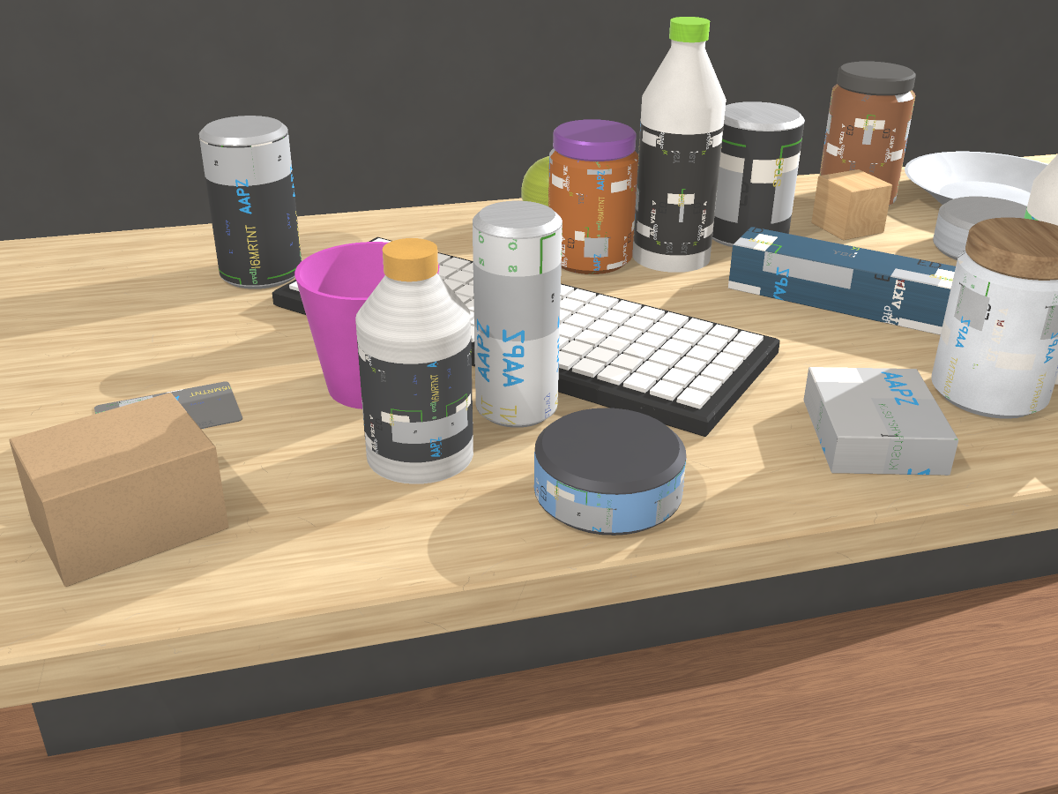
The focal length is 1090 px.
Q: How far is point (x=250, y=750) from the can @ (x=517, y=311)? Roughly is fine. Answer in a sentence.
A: I get 41 inches.
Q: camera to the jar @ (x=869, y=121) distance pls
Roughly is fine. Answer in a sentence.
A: The depth is 38 inches.
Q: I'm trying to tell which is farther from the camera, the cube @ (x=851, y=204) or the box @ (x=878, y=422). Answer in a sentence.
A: The cube is further away.
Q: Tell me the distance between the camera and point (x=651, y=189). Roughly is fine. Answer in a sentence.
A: The camera is 34 inches from point (x=651, y=189).
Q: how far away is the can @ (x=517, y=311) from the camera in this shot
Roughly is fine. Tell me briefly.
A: Maybe 25 inches.
